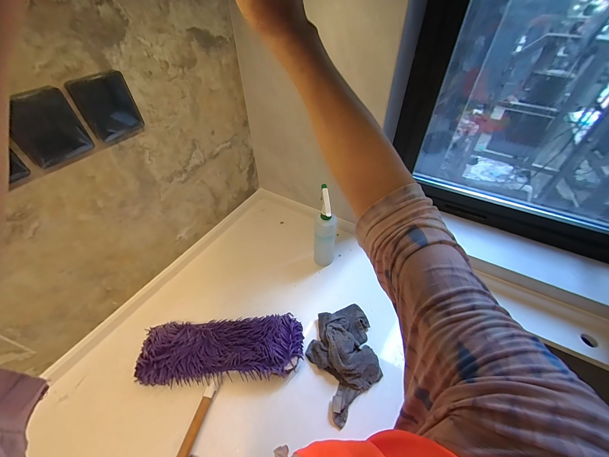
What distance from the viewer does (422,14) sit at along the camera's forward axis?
601 mm

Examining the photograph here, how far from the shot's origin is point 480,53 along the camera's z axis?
1581 millimetres

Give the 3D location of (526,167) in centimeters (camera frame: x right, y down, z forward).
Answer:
(179.1, -49.4, 208.3)

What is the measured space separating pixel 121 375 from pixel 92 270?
26.2 cm

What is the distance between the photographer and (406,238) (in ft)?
0.864

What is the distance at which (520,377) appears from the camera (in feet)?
0.558

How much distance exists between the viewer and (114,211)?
601mm

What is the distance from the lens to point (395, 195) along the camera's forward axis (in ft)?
0.935

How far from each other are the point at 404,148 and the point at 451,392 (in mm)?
738

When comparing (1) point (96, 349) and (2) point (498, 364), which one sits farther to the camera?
(1) point (96, 349)

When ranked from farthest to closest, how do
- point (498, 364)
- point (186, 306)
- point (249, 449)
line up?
point (186, 306) > point (249, 449) > point (498, 364)

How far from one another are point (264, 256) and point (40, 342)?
55.7 centimetres

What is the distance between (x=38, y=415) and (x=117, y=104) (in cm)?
78.9

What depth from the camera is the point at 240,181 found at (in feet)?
3.108

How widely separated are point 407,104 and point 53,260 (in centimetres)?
92.7

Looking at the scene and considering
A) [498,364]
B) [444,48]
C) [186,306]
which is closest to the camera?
[498,364]

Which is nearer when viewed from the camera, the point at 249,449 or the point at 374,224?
the point at 374,224

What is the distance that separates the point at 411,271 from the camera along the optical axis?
0.810 feet

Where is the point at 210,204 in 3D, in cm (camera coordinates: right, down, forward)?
(-31.2, -7.8, 85.5)

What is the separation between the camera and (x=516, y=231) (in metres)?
0.794

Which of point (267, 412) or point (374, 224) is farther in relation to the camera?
point (267, 412)

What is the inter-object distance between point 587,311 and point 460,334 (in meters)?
0.748

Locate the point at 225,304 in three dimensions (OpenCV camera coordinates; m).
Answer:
(-0.230, 0.220, 0.745)
